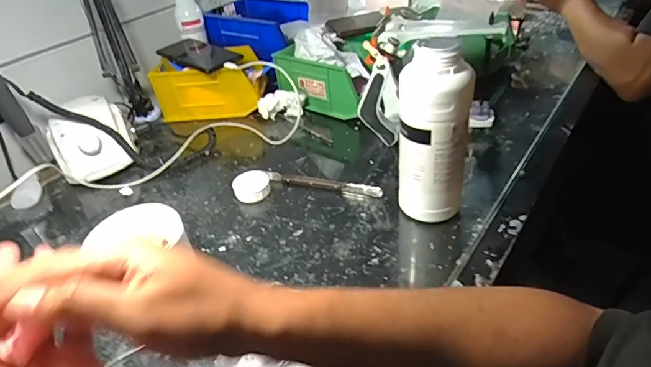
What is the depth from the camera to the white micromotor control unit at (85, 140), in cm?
62.3
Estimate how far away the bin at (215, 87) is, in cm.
72.7
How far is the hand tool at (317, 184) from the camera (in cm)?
54.0
